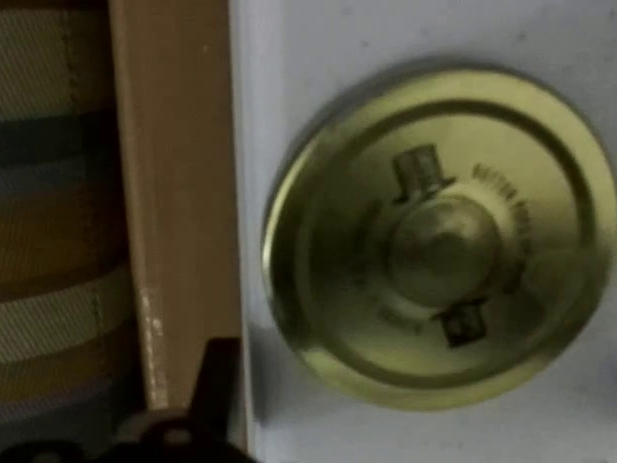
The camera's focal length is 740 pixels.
Query: Locate the lid and estimate the distance from the camera (inches). Not visible? Then just say absent.
Result: 442,241, 5.3 inches
Query: Need depth of pixel 43,133 from the camera. Reply in plain English.
Result: The camera is 7.1 inches from pixel 43,133.
